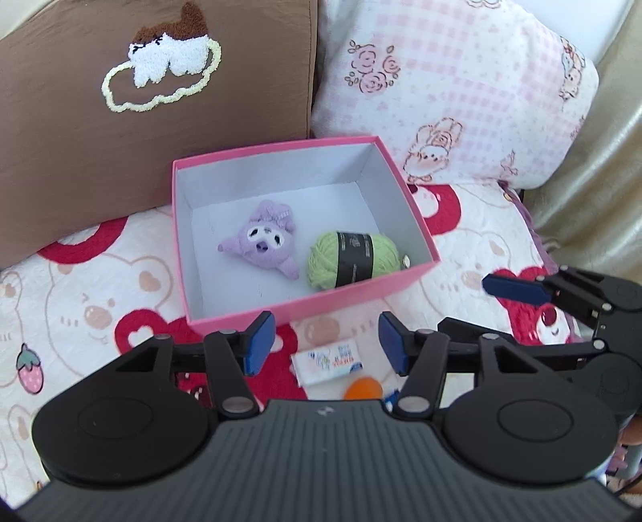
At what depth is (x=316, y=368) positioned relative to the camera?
349 mm

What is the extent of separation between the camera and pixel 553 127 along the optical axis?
0.464 meters

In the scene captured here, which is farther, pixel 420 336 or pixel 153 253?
pixel 153 253

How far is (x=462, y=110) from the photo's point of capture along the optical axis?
423 millimetres

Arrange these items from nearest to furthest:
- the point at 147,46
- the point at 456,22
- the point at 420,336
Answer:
the point at 420,336 < the point at 147,46 < the point at 456,22

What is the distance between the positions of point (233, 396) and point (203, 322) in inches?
8.58

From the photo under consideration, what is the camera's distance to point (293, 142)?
379 millimetres

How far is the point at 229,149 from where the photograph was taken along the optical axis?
1.218 feet

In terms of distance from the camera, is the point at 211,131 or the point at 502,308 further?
the point at 502,308

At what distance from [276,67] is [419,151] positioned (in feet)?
0.905

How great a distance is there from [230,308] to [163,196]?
196mm

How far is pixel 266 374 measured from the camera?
1.139 ft

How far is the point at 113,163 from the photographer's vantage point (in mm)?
312

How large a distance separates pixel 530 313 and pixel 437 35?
487 mm

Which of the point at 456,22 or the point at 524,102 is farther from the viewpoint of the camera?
the point at 524,102

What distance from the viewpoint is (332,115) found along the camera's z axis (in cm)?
41.1

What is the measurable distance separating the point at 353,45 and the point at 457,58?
15.8cm

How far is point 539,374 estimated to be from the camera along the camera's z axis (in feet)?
0.203

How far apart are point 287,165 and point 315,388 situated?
1.005 ft

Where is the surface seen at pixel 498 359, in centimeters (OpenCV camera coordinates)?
(5.7, 3.6, 8.1)

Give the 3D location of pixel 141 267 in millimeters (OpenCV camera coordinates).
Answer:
(-262, 27, 374)

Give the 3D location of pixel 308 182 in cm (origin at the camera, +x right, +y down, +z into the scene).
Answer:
(-2.4, -10.5, 47.1)

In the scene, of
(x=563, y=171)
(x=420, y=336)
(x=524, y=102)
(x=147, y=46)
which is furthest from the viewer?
(x=563, y=171)
